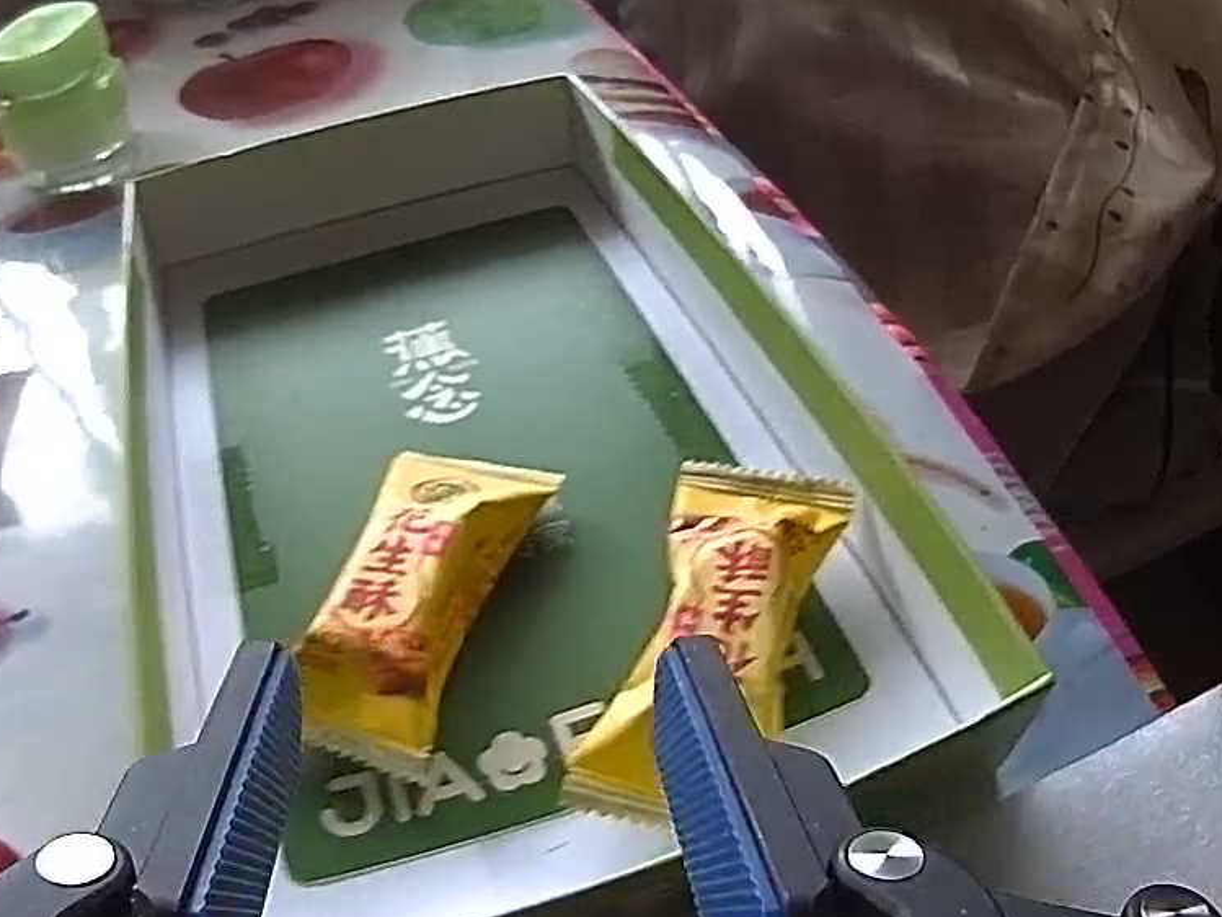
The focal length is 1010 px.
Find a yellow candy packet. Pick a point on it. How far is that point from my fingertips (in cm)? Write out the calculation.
Where the fingertips would meet: at (477, 681), depth ≈ 12.9 cm
Yellow candy packet: at (449, 519), depth ≈ 20.3 cm
Ahead = object depth − fingertip depth = 20.3 − 12.9 = 7.4 cm
Right of the fingertips ≈ -0.5 cm
Down from the fingertips ≈ -1.3 cm
Distance = √(ahead² + right² + down²) = √(7.4² + (-0.5)² + (-1.3)²) = 7.5 cm
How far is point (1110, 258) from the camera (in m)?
0.480
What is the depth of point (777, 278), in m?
0.282
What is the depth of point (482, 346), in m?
0.270
